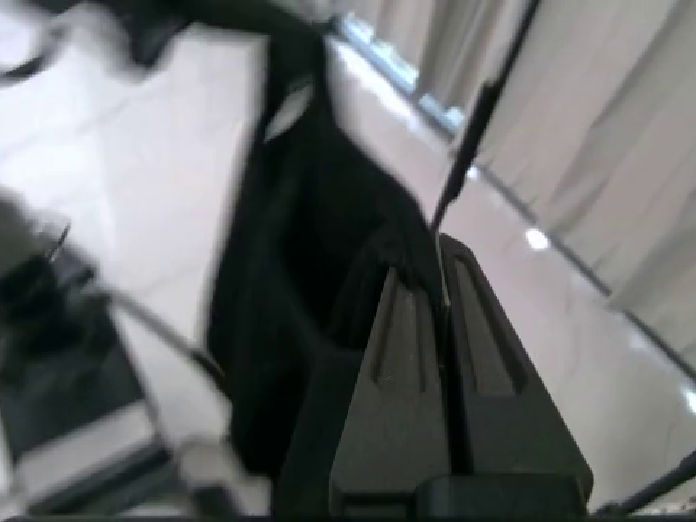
Report the depth value at pixel [692, 105]. Measure in cm. No need to be exact. Don't use digits. -> One hundred twenty-seven centimetres
Report the depth value at pixel [560, 168]. Measure in cm. No need to be exact. Don't use digits. -> One hundred seventy-one centimetres
Report the depth value at pixel [389, 29]. Measure in cm. No need to be exact. Don't use digits. -> Two hundred forty-four centimetres
Report the depth value at pixel [152, 260]. Measure in cm. No need to be exact. Don't use digits. -> One hundred forty centimetres
